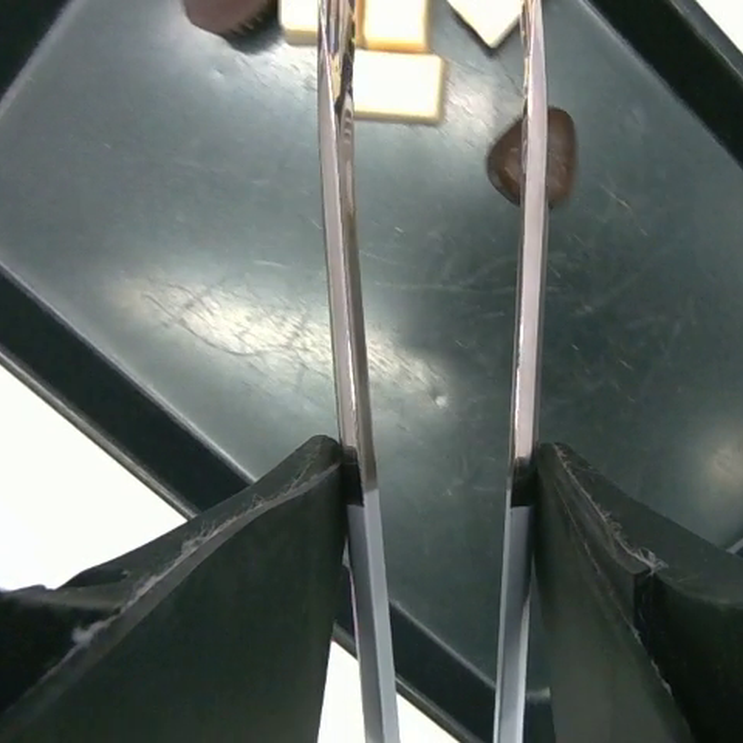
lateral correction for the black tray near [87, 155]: left
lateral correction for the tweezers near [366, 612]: left
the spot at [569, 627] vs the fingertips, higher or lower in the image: lower
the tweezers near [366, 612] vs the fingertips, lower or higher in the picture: lower
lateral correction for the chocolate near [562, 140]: right
